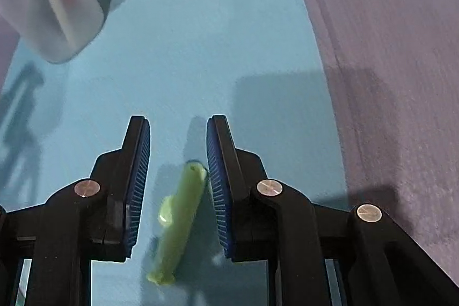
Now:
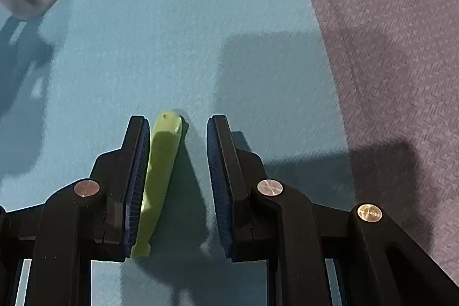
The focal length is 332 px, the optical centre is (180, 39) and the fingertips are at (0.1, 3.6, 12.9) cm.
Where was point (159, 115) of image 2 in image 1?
[185, 162]
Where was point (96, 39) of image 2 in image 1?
[123, 88]
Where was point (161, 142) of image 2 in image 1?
[187, 186]
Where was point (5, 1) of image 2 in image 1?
[33, 41]
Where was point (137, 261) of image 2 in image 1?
[157, 287]
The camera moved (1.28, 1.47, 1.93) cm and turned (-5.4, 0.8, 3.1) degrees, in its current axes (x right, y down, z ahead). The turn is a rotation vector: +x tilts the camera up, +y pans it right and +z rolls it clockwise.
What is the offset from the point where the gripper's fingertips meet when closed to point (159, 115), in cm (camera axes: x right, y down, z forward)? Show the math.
Same point in image 1: (185, 162)
Lens distortion: small
Corrected for the turn = (185, 162) rotated by (5.4, -0.8, -3.1) degrees = (186, 127)
Parallax in x = 186 - 159 = 27 px
Pixels from centre = 186 - 180 = 6 px
Depth = (focal length × move right - pixels from centre × move ahead) / parallax = (332 × 1.28 - 6 × 1.93) / 27 = (424.96 - 11.58) / 27 = 413.38 / 27 = 15.3 cm
Right of the camera = (x - centre x) × depth / focal length = (159 - 180) × 15.3 / 332 = -1.0 cm
Down from the camera = (y - centre y) × depth / focal length = (115 - 39) × 15.3 / 332 = 3.5 cm
Offset = (right, down, depth) - fingertips = (-1.0, 3.5, 15.3) - (0.1, 3.6, 12.9) = (-1.1, -0.1, 2.4) cm
Would the fingertips close on that exact spot? no
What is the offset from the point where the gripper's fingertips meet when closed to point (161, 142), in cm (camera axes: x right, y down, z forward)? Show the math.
Same point in image 1: (187, 186)
Lens distortion: significant, but it mostly cancels in the depth
Corrected for the turn = (187, 186) rotated by (5.4, -0.8, -3.1) degrees = (189, 150)
Parallax in x = 189 - 161 = 28 px
Pixels from centre = 189 - 180 = 9 px
Depth = (focal length × move right - pixels from centre × move ahead) / parallax = (332 × 1.28 - 9 × 1.93) / 28 = (424.96 - 17.37) / 28 = 407.59 / 28 = 14.6 cm
Right of the camera ≈ -0.9 cm
Down from the camera ≈ 4.7 cm
Offset = (right, down, depth) - fingertips = (-0.9, 4.7, 14.6) - (0.1, 3.6, 12.9) = (-1.0, 1.1, 1.7) cm
Would the fingertips close on that exact spot? maybe
